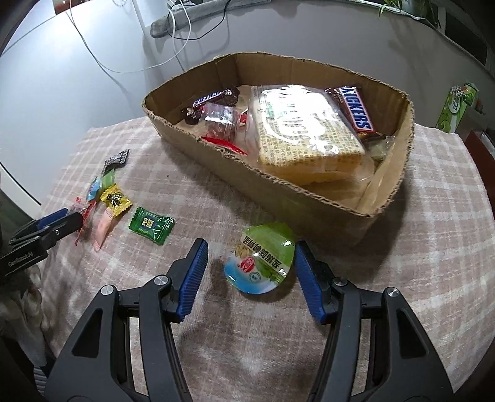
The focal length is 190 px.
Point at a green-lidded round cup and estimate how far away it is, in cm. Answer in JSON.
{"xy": [263, 261], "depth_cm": 10.8}
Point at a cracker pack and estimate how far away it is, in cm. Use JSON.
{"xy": [306, 130], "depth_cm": 13.3}
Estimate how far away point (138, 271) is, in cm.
13.2
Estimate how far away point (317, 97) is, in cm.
15.9
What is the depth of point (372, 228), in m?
0.124
